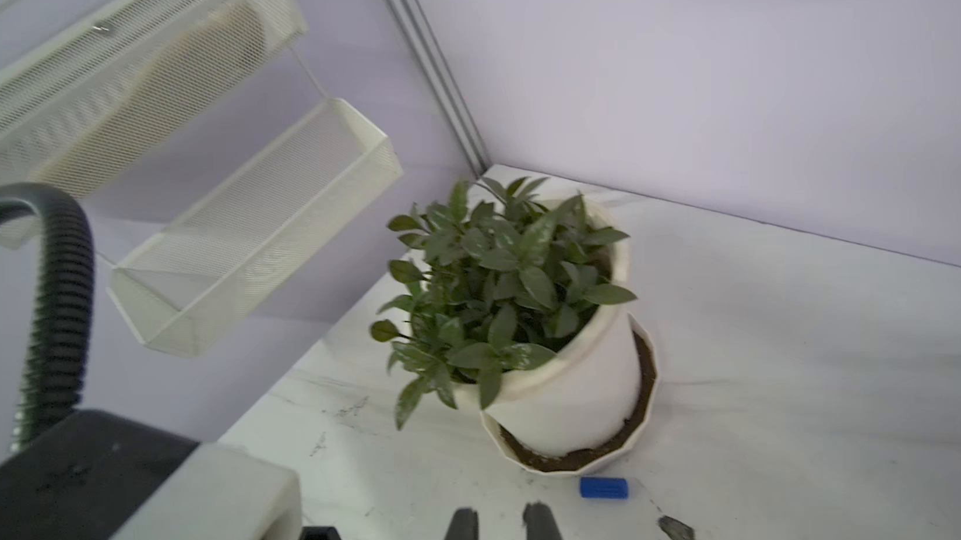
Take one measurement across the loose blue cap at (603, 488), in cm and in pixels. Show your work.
Actual span ≈ 3.5 cm
Opposite edges: (579, 487), (628, 490)
Span in pixels = √((628 − 579)² + (490 − 487)²) = 49 px
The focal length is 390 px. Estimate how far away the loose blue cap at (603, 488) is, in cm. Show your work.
Depth = focal length × actual span ÷ span in pixels = 390 × 3.5 ÷ 49 = 27.9 cm
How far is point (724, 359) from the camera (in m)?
0.317
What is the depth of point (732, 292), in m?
0.347
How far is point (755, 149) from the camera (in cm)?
34.1
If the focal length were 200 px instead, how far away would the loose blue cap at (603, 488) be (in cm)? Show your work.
Depth = focal length × actual span ÷ span in pixels = 200 × 3.5 ÷ 49 = 14.3 cm
